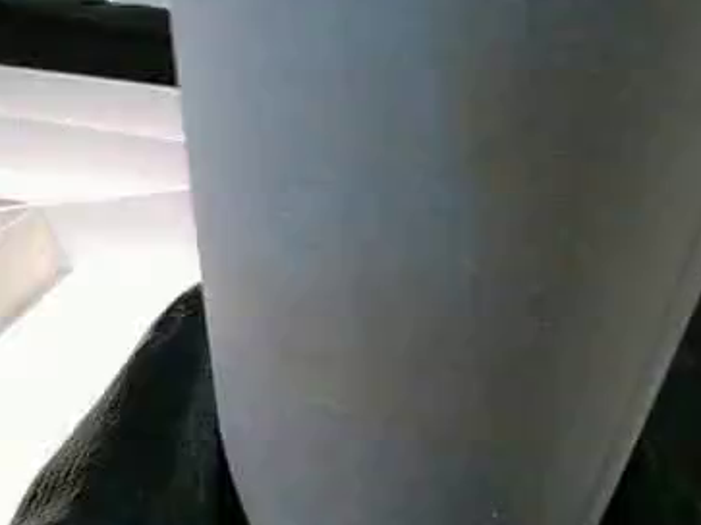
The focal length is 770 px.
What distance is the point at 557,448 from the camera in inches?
2.42

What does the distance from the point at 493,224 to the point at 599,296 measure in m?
0.010

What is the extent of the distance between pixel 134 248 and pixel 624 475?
287mm

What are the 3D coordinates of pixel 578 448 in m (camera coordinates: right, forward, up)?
(0.019, 0.063, -0.015)

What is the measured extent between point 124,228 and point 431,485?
296 mm

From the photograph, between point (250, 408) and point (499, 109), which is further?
point (250, 408)

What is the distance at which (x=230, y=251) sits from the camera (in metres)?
0.059

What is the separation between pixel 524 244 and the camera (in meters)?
0.050

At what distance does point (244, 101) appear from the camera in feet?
0.167

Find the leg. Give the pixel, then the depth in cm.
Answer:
(489,178), 4.7 cm

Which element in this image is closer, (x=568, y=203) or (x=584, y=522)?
(x=568, y=203)

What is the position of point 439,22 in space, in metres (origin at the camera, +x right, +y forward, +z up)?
(0.005, 0.043, 0.014)

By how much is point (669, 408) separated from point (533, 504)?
0.018 meters

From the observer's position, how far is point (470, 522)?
0.213ft

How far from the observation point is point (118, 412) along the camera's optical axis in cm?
7.0

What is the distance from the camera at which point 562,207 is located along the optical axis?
4.8 centimetres

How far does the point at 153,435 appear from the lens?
0.068 m
